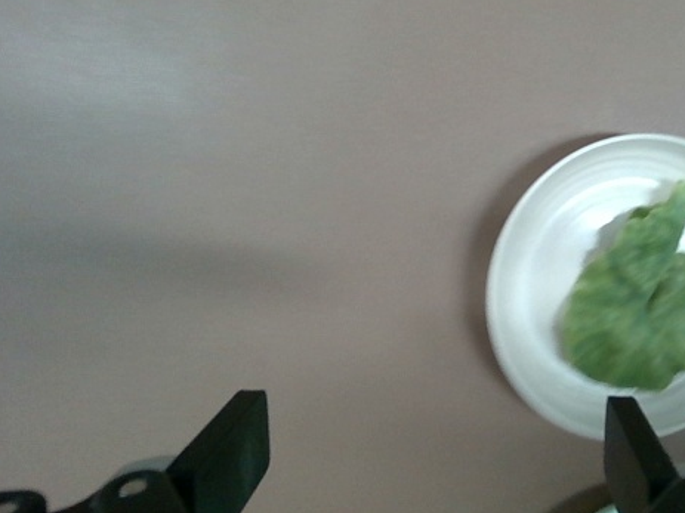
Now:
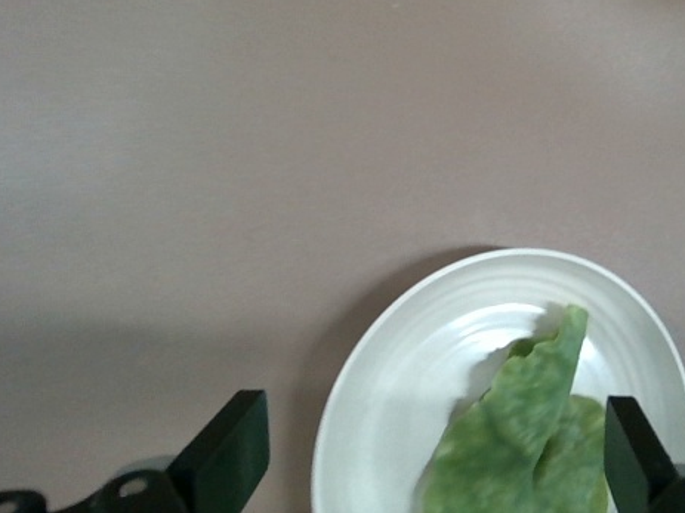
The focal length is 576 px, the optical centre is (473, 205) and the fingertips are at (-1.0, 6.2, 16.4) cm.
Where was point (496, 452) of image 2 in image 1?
[619, 289]
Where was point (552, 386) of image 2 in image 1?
[664, 241]
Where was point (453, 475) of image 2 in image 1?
[586, 304]
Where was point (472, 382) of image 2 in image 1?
[600, 237]
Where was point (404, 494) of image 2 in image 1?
[550, 314]
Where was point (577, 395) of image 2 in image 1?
[683, 252]
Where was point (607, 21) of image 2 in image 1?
out of view
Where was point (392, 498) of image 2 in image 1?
[542, 317]
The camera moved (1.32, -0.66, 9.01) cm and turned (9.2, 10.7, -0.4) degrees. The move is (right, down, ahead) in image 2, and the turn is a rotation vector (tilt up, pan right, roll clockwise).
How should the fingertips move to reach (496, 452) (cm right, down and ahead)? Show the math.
Same point in image 1: (619, 289)
Lens distortion: small
With the camera's turn undone = (619, 289) rotated by (-9.2, -10.7, 0.4) degrees = (511, 383)
Disparity in y = 383 − 452 = -69 px
Pixels from centre = 383 − 205 = 178 px
Depth = (focal length × move down − pixels from centre × move ahead) ÷ disparity = (576 × (-0.66) − 178 × 9.01) ÷ (-69) = (-380.16 − 1603.78) ÷ (-69) = -1983.94 ÷ (-69) = 28.8 cm
Right of the camera = (x − centre x) × depth ÷ focal length = (496 − 473) × 28.8 ÷ 576 = 1.1 cm
Down from the camera = (y − centre y) × depth ÷ focal length = (452 − 205) × 28.8 ÷ 576 = 12.4 cm
From the fingertips = (right, down, depth) − fingertips = (1.1, 12.4, 28.8) − (-1.0, 6.2, 16.4) = (2.1, 6.2, 12.4) cm
Between the fingers? no
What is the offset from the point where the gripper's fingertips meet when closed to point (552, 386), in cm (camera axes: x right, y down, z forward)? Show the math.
Same point in image 1: (664, 241)
Lens distortion: small
With the camera's turn undone = (664, 241) rotated by (-9.2, -10.7, 0.4) degrees = (552, 333)
Disparity in y = 333 − 386 = -53 px
Pixels from centre = 333 − 205 = 128 px
Depth = (focal length × move down − pixels from centre × move ahead) ÷ disparity = (576 × (-0.66) − 128 × 9.01) ÷ (-53) = (-380.16 − 1153.28) ÷ (-53) = -1533.44 ÷ (-53) = 28.9 cm
Right of the camera = (x − centre x) × depth ÷ focal length = (552 − 473) × 28.9 ÷ 576 = 4.0 cm
Down from the camera = (y − centre y) × depth ÷ focal length = (386 − 205) × 28.9 ÷ 576 = 9.1 cm
From the fingertips = (right, down, depth) − fingertips = (4.0, 9.1, 28.9) − (-1.0, 6.2, 16.4) = (5.0, 2.9, 12.5) cm
Between the fingers? no
